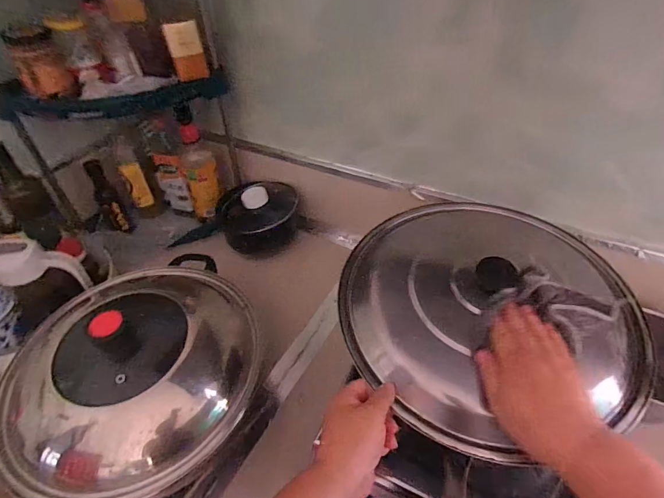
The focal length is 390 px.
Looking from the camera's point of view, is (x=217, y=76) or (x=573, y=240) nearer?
(x=573, y=240)

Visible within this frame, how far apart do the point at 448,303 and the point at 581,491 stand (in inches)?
7.64

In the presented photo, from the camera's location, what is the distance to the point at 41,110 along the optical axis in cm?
68.3

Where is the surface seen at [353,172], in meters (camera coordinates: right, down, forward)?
(0.044, -0.153, 0.772)

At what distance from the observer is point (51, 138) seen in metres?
0.716

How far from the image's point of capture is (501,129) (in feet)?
2.009

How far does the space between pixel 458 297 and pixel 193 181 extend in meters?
0.635

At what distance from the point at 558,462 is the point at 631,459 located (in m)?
0.047

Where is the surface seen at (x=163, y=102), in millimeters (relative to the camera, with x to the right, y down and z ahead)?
(-314, -273, 727)

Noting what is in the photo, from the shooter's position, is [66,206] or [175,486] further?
[66,206]

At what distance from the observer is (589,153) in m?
0.579

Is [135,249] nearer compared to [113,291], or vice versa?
[113,291]

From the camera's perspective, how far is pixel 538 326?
0.378 m

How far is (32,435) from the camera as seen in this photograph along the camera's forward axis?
47.0 centimetres

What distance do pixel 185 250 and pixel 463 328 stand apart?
631 millimetres

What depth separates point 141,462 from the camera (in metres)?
0.490

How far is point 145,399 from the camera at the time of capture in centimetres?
50.2

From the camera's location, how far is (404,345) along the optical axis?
428mm

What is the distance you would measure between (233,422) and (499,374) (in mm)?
317

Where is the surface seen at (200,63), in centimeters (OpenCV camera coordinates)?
(-21.4, -30.3, 63.4)

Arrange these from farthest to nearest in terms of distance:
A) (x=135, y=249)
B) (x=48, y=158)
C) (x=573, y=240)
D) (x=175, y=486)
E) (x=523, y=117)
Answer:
(x=135, y=249), (x=48, y=158), (x=523, y=117), (x=573, y=240), (x=175, y=486)

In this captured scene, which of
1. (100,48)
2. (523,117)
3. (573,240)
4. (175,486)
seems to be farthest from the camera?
(100,48)

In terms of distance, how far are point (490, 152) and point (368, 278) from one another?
0.333 meters
